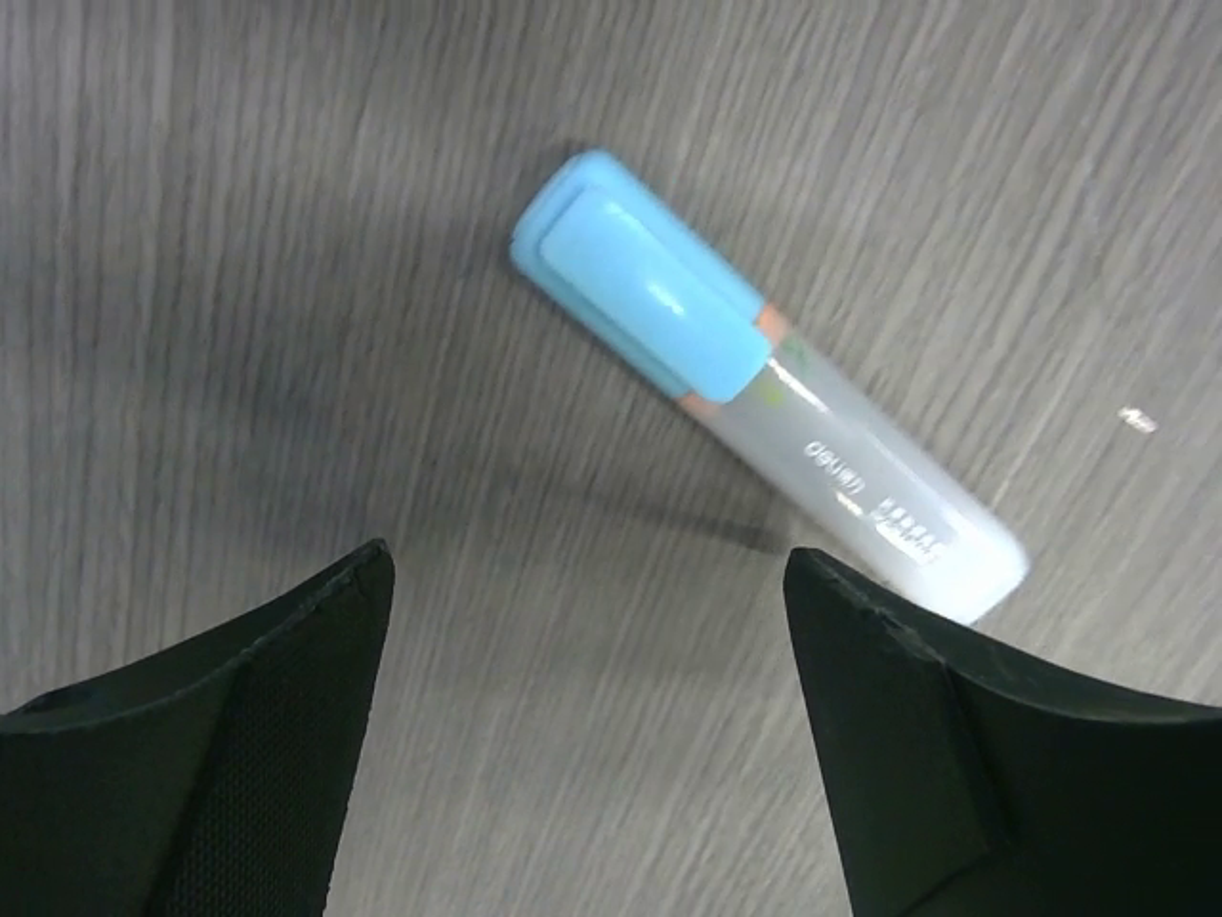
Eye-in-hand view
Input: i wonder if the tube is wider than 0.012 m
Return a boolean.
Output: True
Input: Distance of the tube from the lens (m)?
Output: 0.129 m
